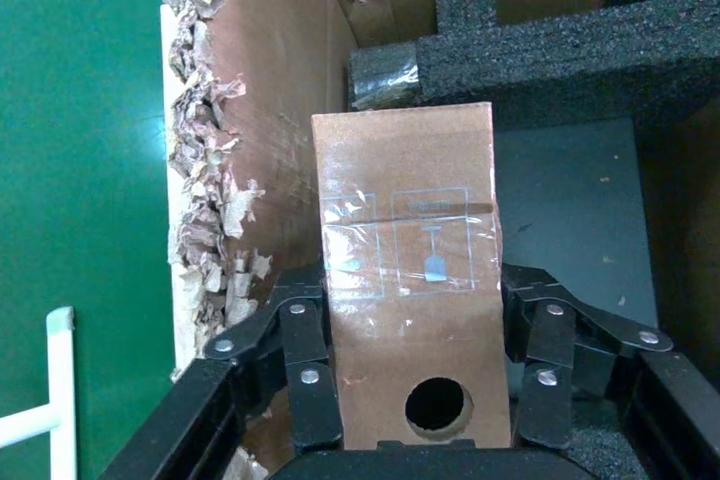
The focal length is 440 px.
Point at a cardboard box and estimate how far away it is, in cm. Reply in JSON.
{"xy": [411, 235], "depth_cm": 13.7}
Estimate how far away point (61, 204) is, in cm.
48.0
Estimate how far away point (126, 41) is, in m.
0.46
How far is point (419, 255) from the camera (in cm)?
13.7
